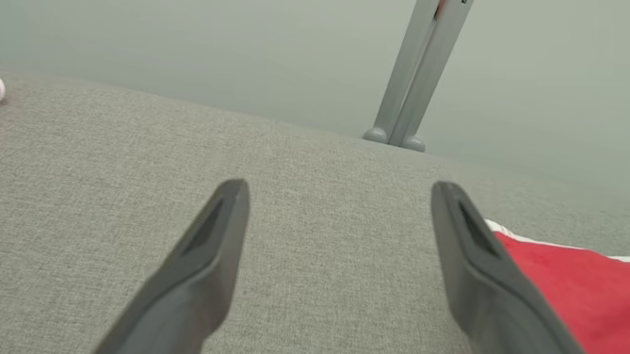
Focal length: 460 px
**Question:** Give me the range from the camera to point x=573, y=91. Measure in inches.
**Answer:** Approximately 28.3in

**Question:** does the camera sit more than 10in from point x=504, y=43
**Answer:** Yes

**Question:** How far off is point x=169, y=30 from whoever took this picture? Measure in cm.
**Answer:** Approximately 68.1cm

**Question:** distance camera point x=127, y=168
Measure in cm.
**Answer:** Approximately 32.1cm

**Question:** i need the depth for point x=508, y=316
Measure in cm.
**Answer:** Approximately 7.0cm

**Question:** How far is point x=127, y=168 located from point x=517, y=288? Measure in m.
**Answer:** Approximately 0.297m

